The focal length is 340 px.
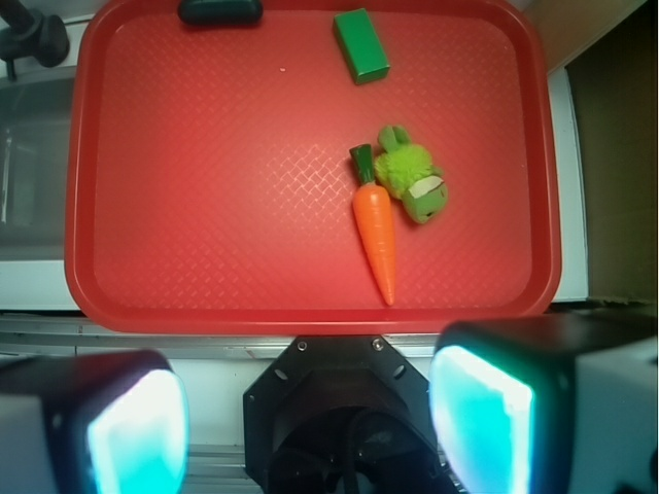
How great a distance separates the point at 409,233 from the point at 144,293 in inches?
8.86

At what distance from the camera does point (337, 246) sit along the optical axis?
0.282 metres

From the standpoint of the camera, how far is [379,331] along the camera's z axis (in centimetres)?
26.3

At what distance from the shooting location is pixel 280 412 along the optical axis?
9.44 inches

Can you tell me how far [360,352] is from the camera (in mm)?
263

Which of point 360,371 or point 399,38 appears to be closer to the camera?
point 360,371

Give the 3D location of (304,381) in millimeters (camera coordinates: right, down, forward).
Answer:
(-7, 98, 255)

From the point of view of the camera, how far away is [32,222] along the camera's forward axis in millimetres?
281

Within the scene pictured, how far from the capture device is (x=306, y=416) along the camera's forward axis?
0.197 metres

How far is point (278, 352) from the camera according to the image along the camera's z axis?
0.275 metres

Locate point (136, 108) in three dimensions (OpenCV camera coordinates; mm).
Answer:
(-152, -123, 283)

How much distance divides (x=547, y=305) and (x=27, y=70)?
51.0cm

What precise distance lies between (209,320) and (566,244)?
32.0 cm

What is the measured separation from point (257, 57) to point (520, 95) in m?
0.239

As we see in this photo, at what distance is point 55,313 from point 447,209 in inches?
13.73

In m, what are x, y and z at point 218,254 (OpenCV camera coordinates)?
(-0.077, 0.002, 0.279)

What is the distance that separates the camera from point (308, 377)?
10.13 inches

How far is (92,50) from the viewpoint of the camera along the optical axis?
27.7cm

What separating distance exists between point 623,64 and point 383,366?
316 mm
